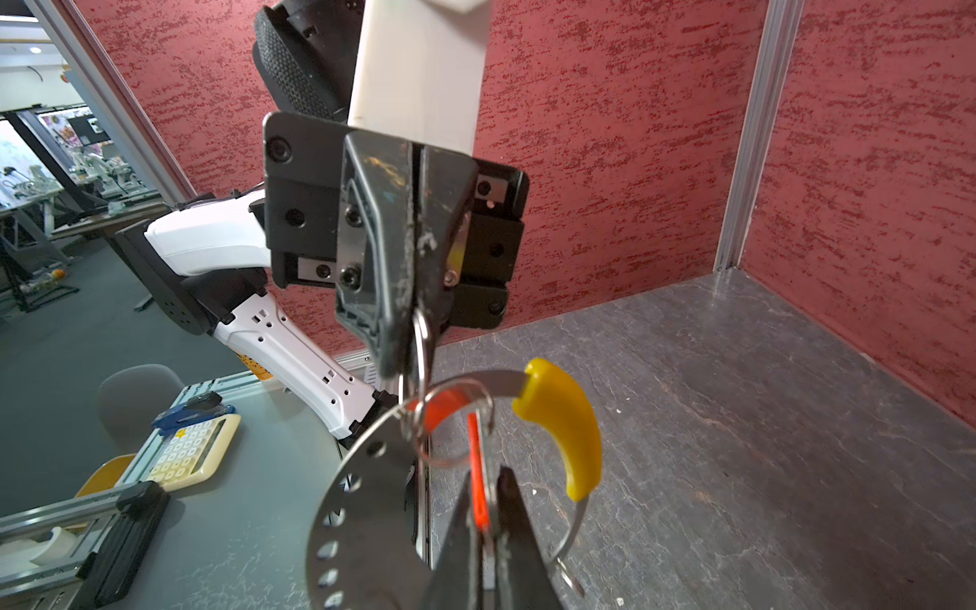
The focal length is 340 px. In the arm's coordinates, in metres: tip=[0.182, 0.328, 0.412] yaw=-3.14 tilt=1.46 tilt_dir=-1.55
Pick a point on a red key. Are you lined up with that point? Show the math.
Red key: pixel (478, 502)
Where the gripper would land if lowered vertically: (478, 492)
Gap right in the picture ≈ 0.003 m
Gap up in the picture ≈ -0.009 m
Picture right, in the arm's axes = (cos(yaw), sin(yaw)) = (cos(-3.14), sin(-3.14)) = (-1.000, -0.002)
Picture up, in the arm's axes = (-sin(yaw), cos(yaw)) = (0.002, -1.000)
Move = gap right × picture right + gap up × picture up = 0.003 × (-1.000, -0.002) + (-0.009) × (0.002, -1.000) = (-0.003, 0.009) m
New position = tip + move = (0.182, 0.328) + (-0.003, 0.009) = (0.179, 0.337) m
Distance to move = √((-0.003)² + 0.009²) = 0.009 m
Lined up (within 0.02 m)? 0.009 < 0.02, so yes
